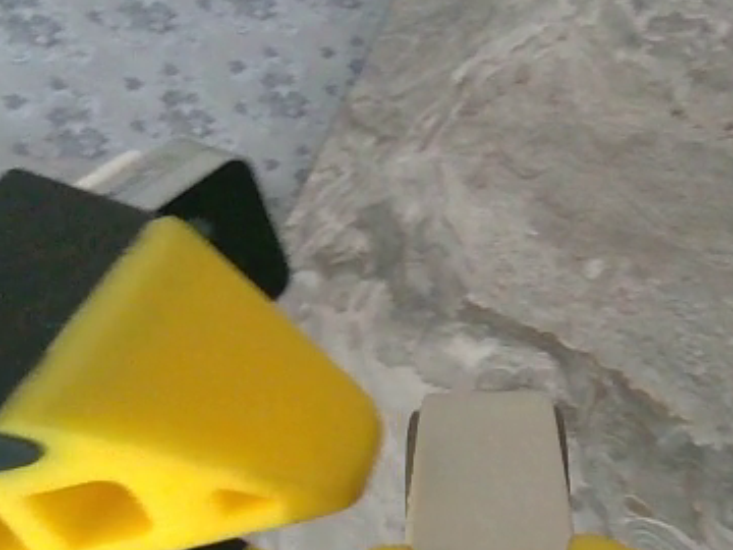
- how far is point (x=473, y=377) from point (x=163, y=471) in real life
[m]
- around 0.315 meters
- Ranking point (x=1, y=58) and point (x=709, y=113) by distance from the camera, which comes out farther?
- point (x=1, y=58)
- Which is farther out, point (x=163, y=471) or point (x=473, y=377)?
- point (x=473, y=377)
- From where this photo was taken, how far away is point (x=104, y=84)? [m]
- around 0.657 meters
- What's the range from the camera to point (x=581, y=129)? [m]
- around 0.406 meters
- 0.052 meters: is point (x=316, y=471) farther than that from the camera? Yes or no?
- yes
